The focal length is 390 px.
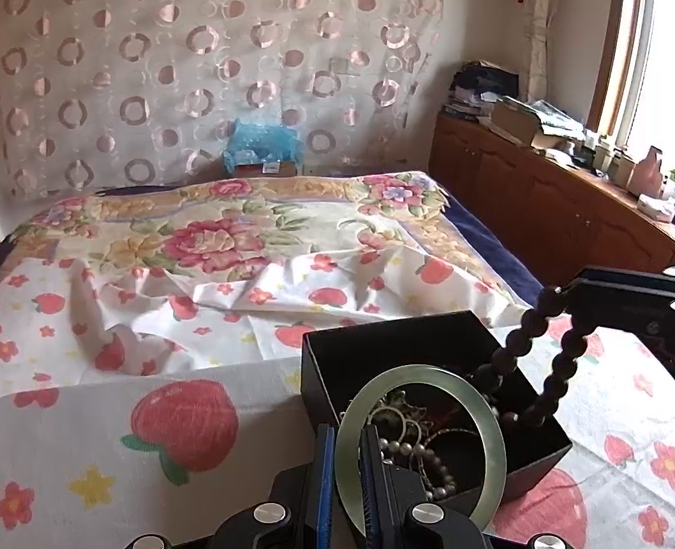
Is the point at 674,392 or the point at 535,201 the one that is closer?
the point at 674,392

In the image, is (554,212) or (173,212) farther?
(554,212)

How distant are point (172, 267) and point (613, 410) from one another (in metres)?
0.88

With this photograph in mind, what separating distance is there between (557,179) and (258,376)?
1.53 meters

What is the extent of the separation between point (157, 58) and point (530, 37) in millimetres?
1811

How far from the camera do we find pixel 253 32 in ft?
5.20

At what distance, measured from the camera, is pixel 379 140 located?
6.724 ft

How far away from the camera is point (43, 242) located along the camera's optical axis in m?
0.85

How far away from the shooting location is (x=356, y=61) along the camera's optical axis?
70.44 inches

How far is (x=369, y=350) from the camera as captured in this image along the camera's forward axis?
254 mm

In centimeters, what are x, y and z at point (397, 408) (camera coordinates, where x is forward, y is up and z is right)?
(24.5, -8.7, 4.0)

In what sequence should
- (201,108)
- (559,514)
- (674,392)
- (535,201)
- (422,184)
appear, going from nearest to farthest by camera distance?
(559,514), (674,392), (422,184), (535,201), (201,108)

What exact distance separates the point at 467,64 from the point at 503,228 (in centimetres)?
102.0

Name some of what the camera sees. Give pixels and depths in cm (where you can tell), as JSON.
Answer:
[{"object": "bedsheet", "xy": [62, 499], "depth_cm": 16.8}, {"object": "black box", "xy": [393, 339], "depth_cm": 25.9}, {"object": "blue wrapping", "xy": [263, 145], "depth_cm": 184.9}, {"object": "pale green bangle", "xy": [489, 448]}, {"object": "beads", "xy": [559, 365], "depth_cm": 15.4}]

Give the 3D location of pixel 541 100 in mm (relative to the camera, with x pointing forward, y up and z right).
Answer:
(1741, 969, 1055)

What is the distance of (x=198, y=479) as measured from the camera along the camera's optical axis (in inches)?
7.91

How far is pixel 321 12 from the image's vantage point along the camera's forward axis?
1.61m

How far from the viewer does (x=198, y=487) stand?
0.20 metres
